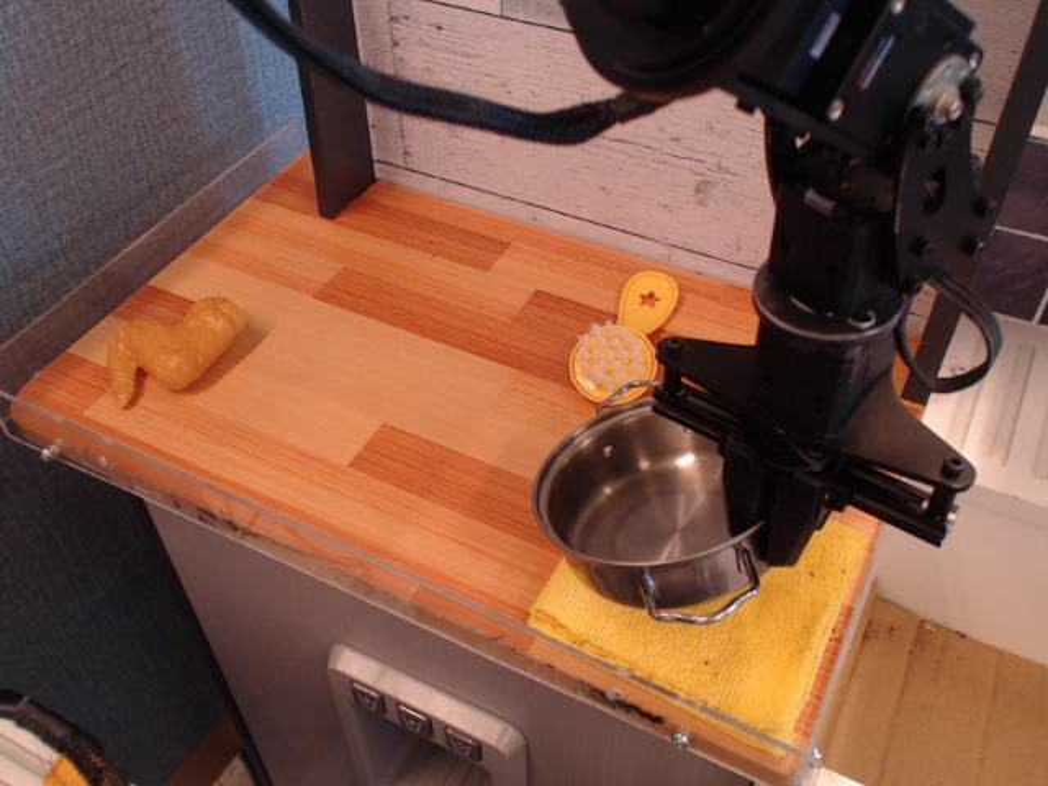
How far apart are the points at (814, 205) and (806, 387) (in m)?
0.059
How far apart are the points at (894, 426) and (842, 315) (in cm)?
5.5
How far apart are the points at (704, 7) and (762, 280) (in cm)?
12.8
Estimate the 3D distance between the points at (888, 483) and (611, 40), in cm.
18.6
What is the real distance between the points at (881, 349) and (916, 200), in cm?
7.2
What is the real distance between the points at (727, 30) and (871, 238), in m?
0.101
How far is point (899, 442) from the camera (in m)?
0.294
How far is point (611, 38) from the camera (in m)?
0.175
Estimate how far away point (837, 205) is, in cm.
24.6
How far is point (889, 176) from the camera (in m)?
0.254
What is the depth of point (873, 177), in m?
0.254
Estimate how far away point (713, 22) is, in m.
0.161
